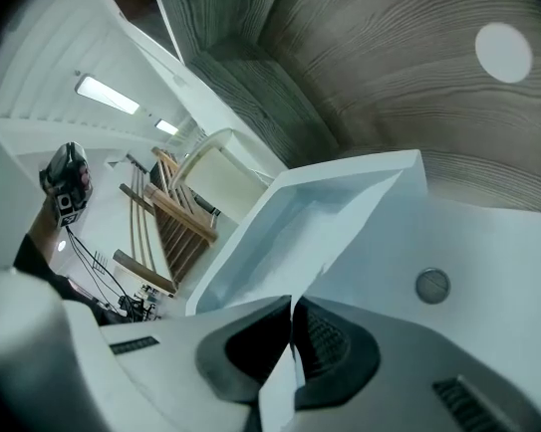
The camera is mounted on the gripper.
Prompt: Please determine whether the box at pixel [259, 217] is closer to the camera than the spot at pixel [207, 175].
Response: yes

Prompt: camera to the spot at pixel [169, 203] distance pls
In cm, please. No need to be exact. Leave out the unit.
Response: 186

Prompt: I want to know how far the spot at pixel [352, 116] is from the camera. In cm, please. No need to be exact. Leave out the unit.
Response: 21

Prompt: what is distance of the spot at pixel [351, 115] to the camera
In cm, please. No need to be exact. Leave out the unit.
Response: 21

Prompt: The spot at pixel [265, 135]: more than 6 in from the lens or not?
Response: yes

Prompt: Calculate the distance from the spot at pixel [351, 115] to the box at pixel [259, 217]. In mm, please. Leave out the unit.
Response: 234

